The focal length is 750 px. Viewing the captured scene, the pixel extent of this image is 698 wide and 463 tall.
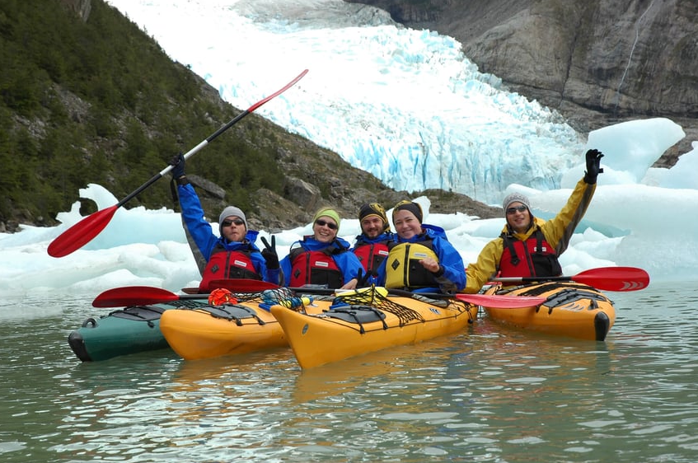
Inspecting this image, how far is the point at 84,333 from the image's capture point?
4715mm

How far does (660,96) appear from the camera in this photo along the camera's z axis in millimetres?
37440

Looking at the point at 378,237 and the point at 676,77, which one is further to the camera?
the point at 676,77

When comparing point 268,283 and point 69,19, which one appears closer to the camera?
point 268,283

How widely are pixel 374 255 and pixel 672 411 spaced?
10.9 feet

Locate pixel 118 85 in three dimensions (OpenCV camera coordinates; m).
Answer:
(-6.12, -3.88, 19.79)

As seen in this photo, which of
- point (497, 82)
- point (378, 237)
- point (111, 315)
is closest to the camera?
point (111, 315)

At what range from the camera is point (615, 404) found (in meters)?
3.14

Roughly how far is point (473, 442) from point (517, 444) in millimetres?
153

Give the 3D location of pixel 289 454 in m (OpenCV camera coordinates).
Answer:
(-0.21, 0.78, 2.60)

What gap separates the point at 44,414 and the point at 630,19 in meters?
40.2

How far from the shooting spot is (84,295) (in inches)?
380

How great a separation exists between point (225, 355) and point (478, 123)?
26763 mm

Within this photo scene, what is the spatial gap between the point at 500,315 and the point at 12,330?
411 centimetres

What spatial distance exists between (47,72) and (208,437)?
1739cm

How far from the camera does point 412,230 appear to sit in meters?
5.49

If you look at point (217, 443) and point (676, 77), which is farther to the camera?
point (676, 77)

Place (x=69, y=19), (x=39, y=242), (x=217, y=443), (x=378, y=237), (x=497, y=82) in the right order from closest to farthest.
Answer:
1. (x=217, y=443)
2. (x=378, y=237)
3. (x=39, y=242)
4. (x=69, y=19)
5. (x=497, y=82)

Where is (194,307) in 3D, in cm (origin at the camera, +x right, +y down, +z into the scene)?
(-108, 53, 521)

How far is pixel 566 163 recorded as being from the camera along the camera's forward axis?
28703mm

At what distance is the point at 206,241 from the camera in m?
6.10

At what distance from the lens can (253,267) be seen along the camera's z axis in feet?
18.3

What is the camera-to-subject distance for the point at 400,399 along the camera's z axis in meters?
3.36
